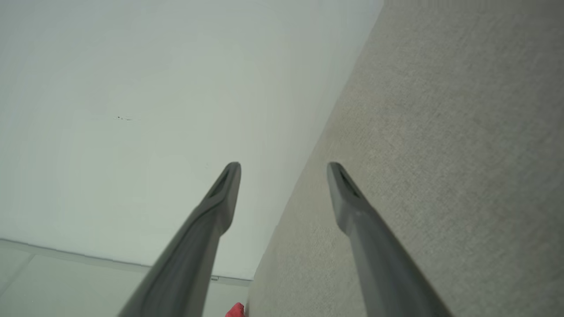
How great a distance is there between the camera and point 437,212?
0.154 m

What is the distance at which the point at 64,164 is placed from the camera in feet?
2.327

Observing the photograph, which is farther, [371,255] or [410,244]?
[410,244]

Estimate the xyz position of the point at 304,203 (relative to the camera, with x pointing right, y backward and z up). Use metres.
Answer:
(0.044, -0.404, -0.088)

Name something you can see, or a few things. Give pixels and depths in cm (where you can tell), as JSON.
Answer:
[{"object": "garment", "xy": [235, 311]}, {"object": "pale floor strip", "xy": [66, 281], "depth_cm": 87.9}]

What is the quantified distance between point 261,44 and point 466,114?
1.634ft

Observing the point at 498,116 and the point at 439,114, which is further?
the point at 439,114

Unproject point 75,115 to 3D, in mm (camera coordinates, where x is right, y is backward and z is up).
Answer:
(-622, -624, 124)

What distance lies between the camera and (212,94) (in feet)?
1.976

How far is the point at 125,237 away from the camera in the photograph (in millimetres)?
905

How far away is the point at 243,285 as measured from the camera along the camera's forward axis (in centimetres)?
108.0

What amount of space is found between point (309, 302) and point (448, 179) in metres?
0.241

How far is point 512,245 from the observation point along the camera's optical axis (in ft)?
0.362

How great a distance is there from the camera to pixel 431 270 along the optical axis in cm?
14.7

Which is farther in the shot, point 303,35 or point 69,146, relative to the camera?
point 69,146

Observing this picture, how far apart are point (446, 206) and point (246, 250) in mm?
936

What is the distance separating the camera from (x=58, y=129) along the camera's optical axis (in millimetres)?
644

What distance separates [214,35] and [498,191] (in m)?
0.595
